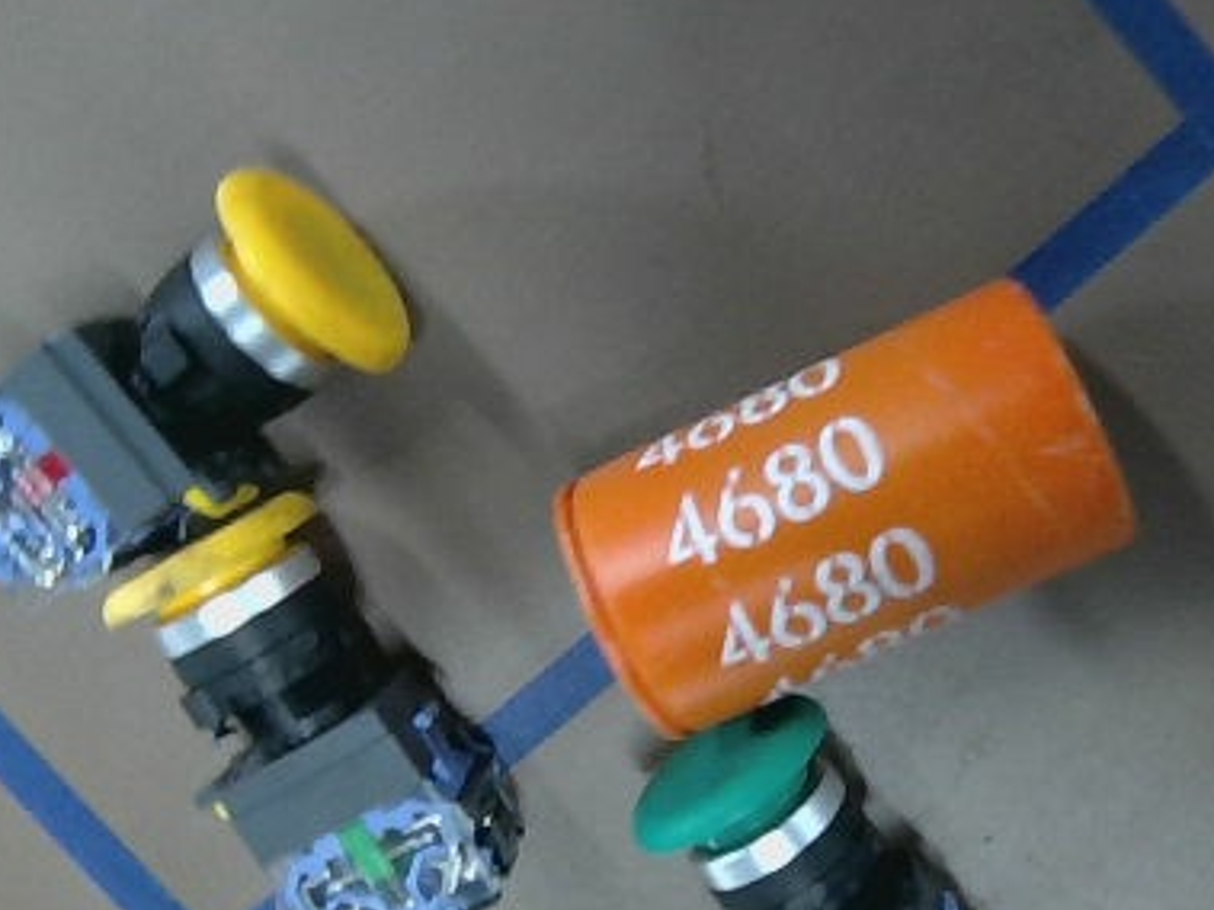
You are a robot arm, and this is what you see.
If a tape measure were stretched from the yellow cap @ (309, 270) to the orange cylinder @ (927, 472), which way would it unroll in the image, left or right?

Right

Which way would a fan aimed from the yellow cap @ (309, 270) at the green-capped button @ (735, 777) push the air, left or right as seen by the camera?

Right

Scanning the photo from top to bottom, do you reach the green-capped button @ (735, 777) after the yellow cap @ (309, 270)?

Yes

